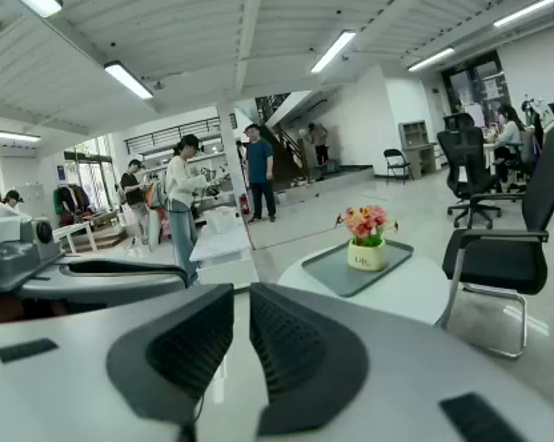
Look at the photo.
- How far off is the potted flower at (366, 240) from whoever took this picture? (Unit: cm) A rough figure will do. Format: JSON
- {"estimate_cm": 63}
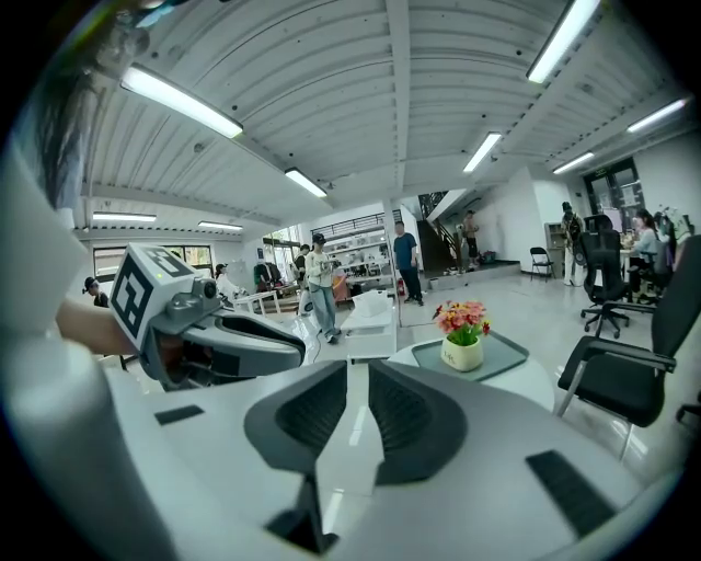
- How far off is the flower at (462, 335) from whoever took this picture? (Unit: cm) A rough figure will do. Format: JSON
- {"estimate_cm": 41}
